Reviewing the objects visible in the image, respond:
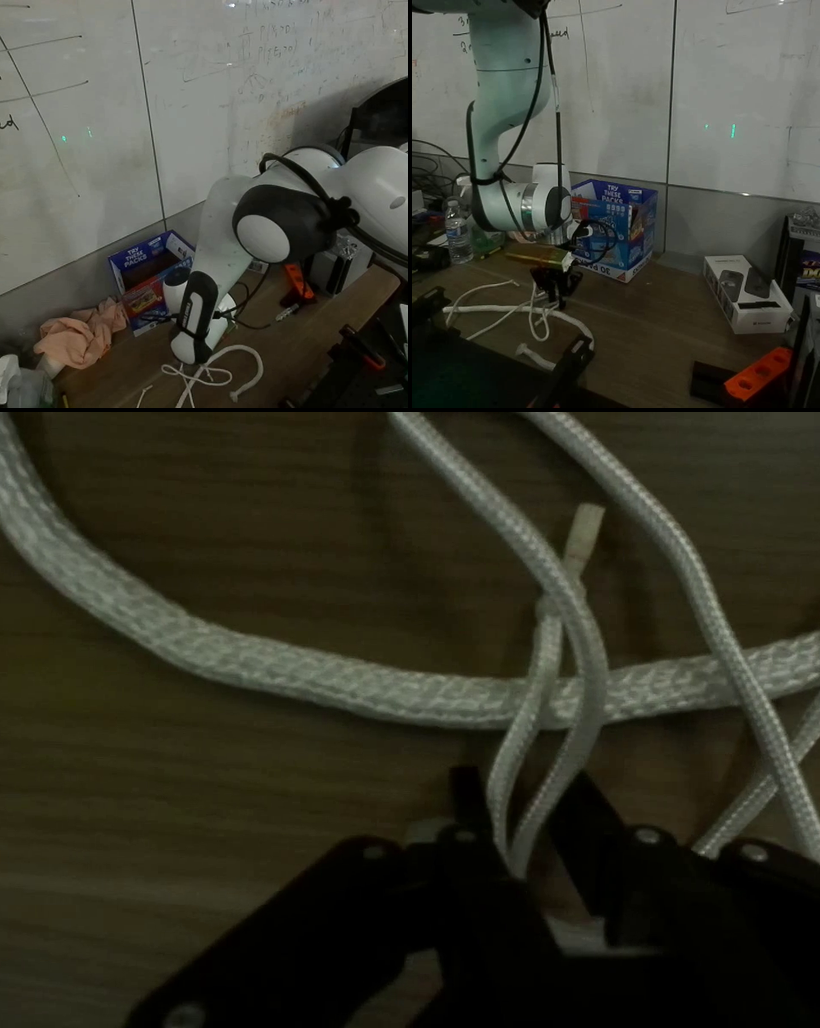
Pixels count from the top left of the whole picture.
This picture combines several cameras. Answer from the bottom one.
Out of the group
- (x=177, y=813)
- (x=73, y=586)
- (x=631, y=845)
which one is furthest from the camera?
(x=177, y=813)

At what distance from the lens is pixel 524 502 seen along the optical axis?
0.159 meters

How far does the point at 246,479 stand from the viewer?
0.518ft

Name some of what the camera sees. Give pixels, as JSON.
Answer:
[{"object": "thick white rope", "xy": [284, 667]}, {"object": "thinner white rope", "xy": [498, 509]}]

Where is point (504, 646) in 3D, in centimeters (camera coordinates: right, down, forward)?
(2.5, -2.0, 16.8)

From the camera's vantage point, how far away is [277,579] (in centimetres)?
16.4

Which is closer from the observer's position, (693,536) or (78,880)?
(693,536)

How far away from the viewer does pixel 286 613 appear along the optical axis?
16.6 centimetres

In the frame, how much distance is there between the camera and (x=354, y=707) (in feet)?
0.545

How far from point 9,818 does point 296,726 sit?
0.089 meters

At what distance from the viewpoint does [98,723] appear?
0.571 ft

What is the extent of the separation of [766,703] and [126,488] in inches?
6.77

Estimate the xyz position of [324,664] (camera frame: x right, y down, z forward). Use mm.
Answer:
(-22, -15, 164)

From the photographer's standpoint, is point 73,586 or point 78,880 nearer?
point 73,586

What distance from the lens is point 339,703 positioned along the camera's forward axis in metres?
0.166

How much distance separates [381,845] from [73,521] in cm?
11.8

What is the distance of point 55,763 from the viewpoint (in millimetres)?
177

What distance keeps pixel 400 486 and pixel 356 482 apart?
0.011 m
